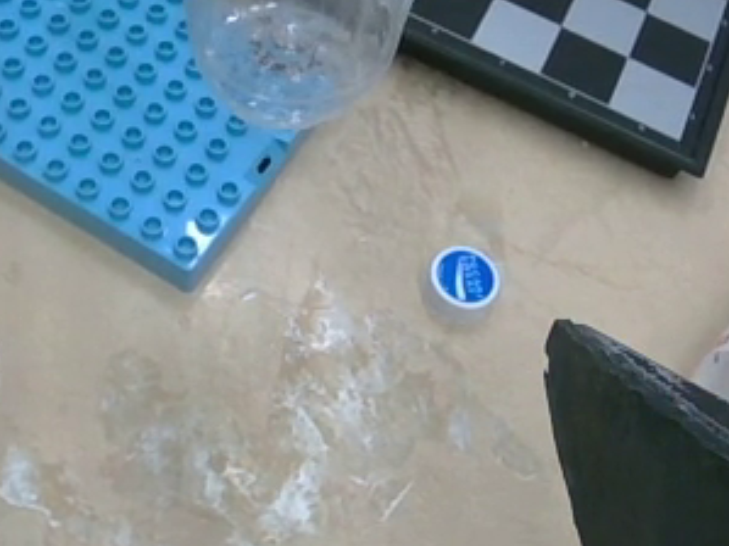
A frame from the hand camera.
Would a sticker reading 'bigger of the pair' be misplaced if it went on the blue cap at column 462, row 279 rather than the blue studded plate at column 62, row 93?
Yes
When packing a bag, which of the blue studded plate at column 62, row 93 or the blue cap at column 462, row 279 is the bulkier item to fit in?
The blue studded plate
